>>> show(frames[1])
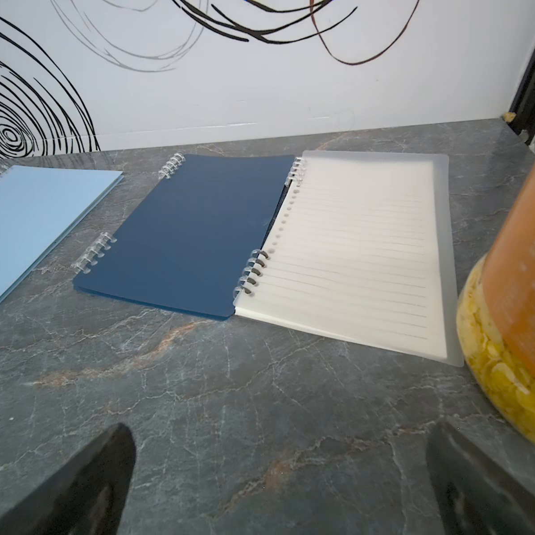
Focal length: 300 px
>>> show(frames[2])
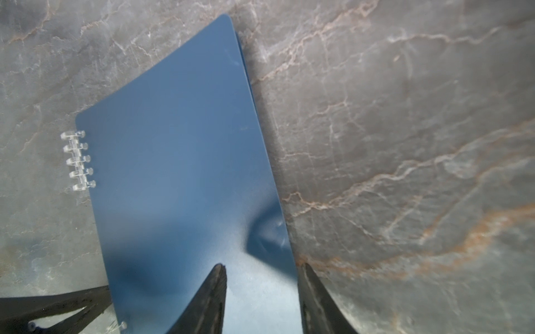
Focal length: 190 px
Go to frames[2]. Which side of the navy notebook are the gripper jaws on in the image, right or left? right
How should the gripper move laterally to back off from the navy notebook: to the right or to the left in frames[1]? right
